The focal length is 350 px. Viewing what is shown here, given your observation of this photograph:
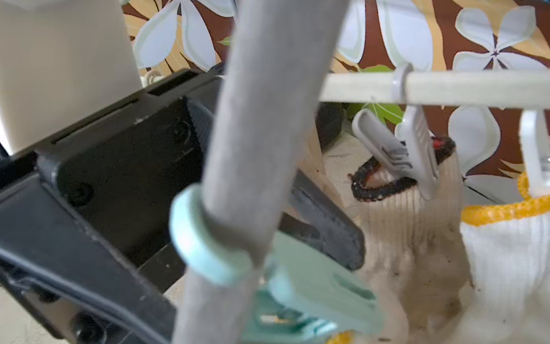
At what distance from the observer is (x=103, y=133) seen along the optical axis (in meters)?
0.114

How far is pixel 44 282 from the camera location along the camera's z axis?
0.281 feet

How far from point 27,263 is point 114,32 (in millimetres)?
75

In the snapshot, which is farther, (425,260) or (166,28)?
(166,28)

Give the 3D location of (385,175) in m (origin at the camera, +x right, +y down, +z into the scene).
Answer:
(0.057, 0.003, 0.180)

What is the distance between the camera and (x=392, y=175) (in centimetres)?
17.8

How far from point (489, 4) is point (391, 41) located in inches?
5.12

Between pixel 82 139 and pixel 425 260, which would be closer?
pixel 82 139

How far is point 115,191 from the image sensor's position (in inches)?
4.64

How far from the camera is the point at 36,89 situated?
0.360 feet

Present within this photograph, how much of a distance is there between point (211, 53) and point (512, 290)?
26.76 inches

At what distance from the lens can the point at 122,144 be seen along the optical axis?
11.5cm

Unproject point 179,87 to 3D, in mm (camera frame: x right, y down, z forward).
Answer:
(-36, -29, 137)

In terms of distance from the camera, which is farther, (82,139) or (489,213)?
(489,213)

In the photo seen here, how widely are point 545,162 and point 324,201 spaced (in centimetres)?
8.4

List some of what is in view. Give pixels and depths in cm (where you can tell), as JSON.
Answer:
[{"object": "white hanger", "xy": [482, 89]}, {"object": "clean white glove", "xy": [535, 283], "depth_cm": 14.2}, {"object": "dark-trimmed glove", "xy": [411, 208], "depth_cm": 17.0}]

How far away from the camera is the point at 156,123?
12.3 centimetres

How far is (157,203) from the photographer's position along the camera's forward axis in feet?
0.435
